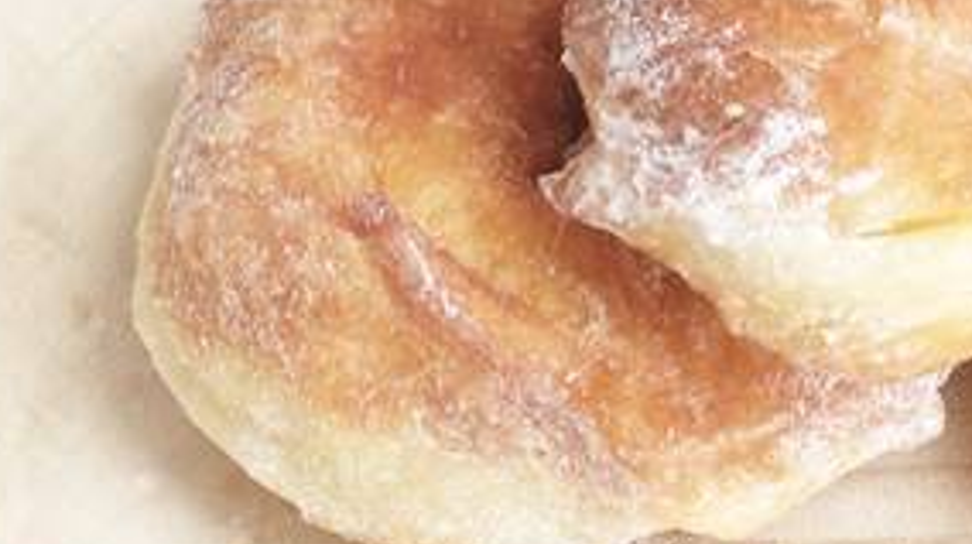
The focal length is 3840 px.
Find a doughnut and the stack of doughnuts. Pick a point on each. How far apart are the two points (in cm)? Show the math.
Doughnut: at (453, 272), depth ≈ 41.5 cm
Stack of doughnuts: at (970, 183), depth ≈ 39.3 cm
Offset in the image plane ≈ 5.6 cm
Depth offset = 41.5 - 39.3 = 2.2 cm
Total distance = √(offset in the image plane² + depth offset²) = √(5.6² + 2.2²) = 6.0 cm
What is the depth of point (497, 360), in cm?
40.9
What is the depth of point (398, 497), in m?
0.409
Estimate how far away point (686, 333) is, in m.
0.415
